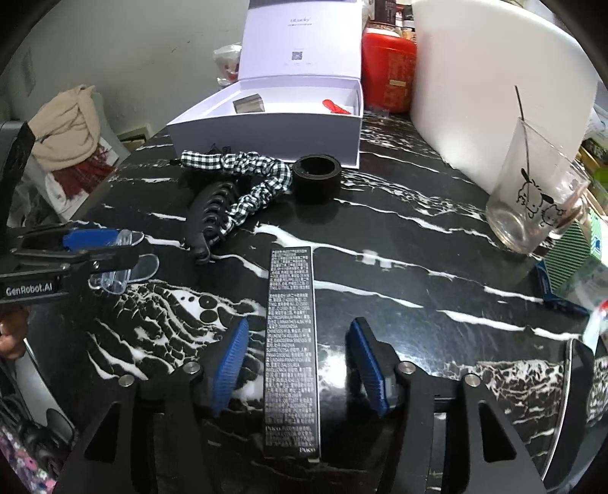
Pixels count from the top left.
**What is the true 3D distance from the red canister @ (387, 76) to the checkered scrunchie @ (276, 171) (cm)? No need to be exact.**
31 cm

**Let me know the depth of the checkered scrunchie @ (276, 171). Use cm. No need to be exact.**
17 cm

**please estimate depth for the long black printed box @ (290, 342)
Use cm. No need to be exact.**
11 cm

